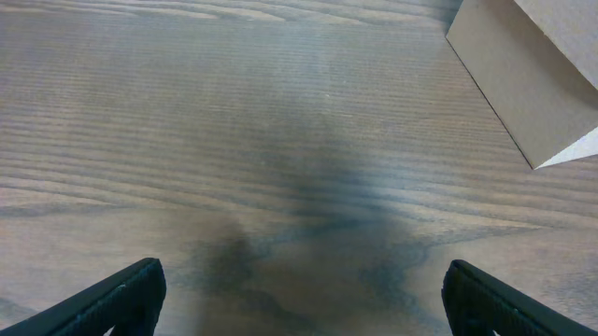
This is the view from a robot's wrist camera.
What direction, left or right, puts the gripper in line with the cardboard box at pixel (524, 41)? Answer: Measured against the claw, the cardboard box at pixel (524, 41) lies right.
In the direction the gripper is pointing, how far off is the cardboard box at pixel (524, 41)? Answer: In the pointing direction, the distance still to close between the jaws and the cardboard box at pixel (524, 41) is 0.133 m.
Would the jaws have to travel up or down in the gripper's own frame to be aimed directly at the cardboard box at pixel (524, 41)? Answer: To aim directly at the cardboard box at pixel (524, 41), the end effector must shift, in its own frame, up.
